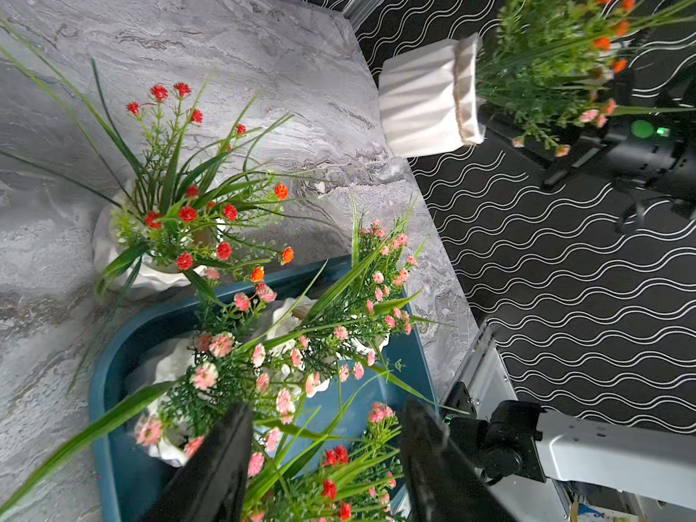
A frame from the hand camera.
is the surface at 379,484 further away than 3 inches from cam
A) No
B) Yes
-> B) Yes
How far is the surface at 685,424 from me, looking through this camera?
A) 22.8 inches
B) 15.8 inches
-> A) 22.8 inches
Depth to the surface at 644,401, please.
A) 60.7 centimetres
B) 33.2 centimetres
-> A) 60.7 centimetres
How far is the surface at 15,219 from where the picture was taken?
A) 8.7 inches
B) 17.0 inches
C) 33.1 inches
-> A) 8.7 inches
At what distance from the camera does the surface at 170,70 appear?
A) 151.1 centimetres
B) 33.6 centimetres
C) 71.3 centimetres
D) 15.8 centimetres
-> B) 33.6 centimetres
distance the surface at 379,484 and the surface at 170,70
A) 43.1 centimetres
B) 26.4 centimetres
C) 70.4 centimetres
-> A) 43.1 centimetres
